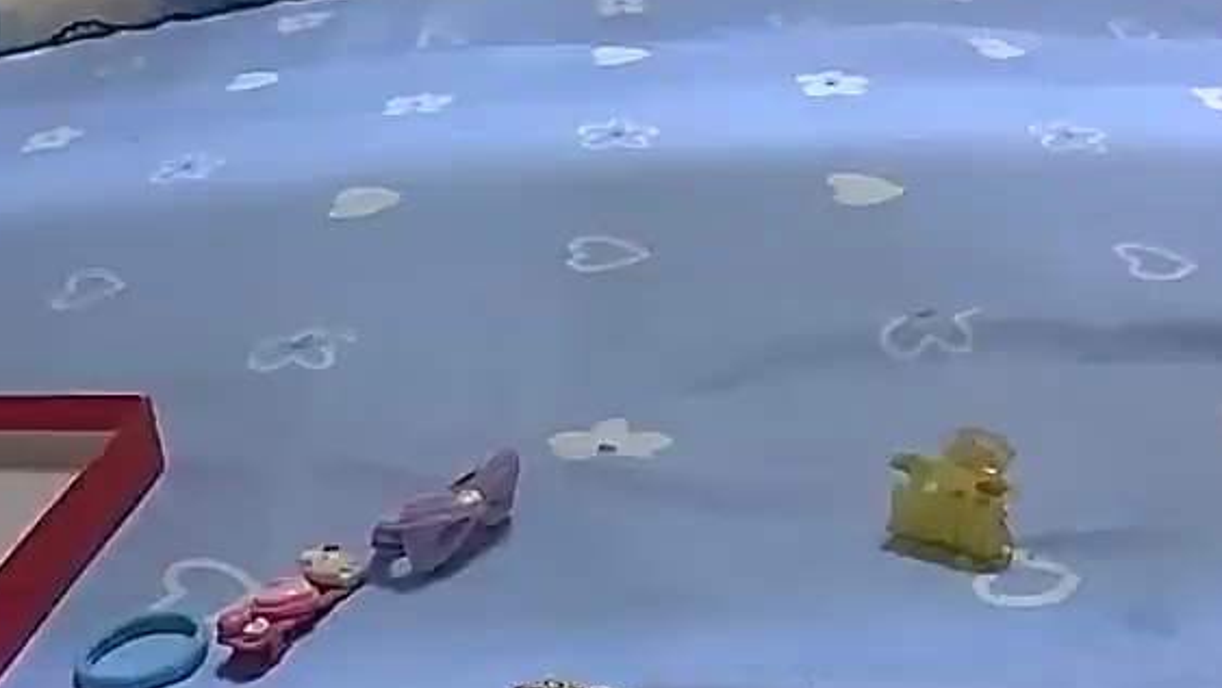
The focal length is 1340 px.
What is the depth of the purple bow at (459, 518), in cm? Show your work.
Real size ~ 4.9 cm
Endpoints: (379, 563), (516, 487)
Size in the image = sqrt((516 - 379)**2 + (563 - 487)**2) = 157 px
Depth = focal length * real size / size in the image = 1340 * 4.9 / 157 = 41.8 cm
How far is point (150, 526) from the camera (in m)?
0.450
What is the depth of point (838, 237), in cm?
56.4
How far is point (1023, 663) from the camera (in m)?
0.330
